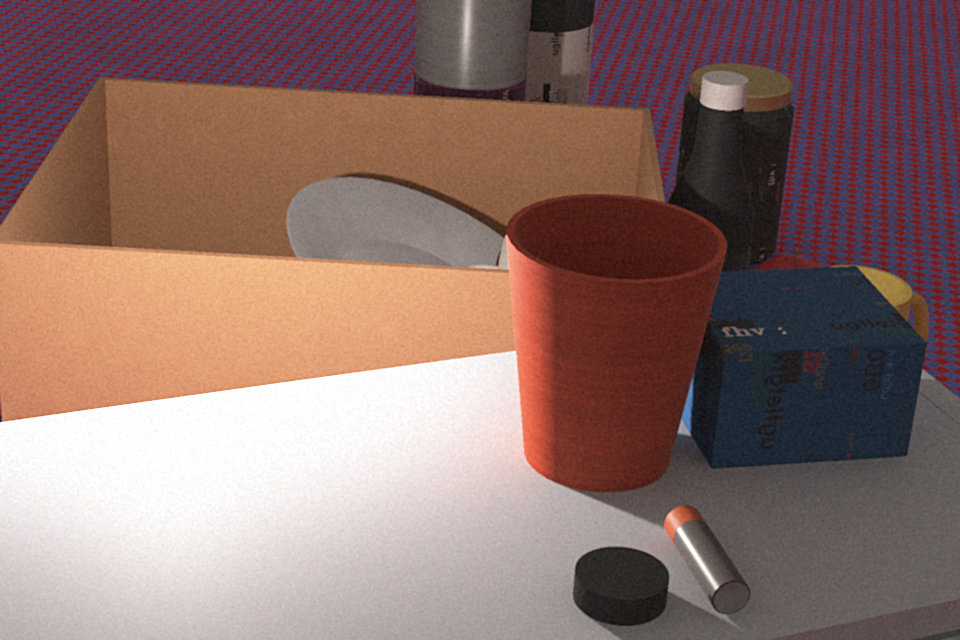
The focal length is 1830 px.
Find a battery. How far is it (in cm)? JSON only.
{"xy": [707, 560], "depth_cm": 64.6}
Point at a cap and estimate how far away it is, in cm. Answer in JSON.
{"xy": [620, 586], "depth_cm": 63.3}
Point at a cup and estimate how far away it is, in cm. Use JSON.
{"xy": [608, 332], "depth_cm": 66.8}
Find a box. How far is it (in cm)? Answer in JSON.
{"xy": [803, 370], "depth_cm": 71.7}
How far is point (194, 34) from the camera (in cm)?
198.5
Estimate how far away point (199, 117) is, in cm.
133.9
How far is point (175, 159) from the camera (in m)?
1.354
